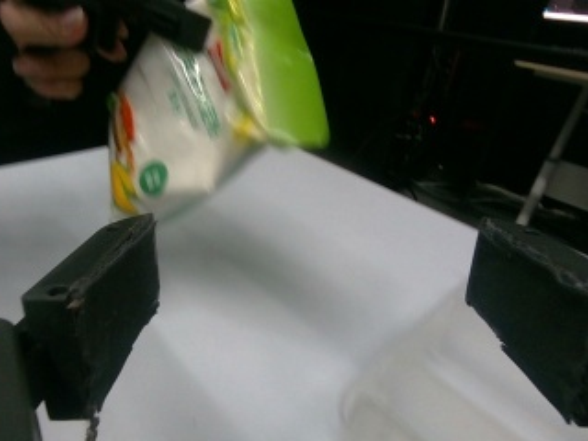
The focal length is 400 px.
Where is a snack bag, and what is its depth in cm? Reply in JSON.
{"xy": [212, 103], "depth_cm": 26.1}
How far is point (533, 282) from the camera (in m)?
0.076
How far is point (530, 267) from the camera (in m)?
0.077
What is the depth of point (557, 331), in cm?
7.1
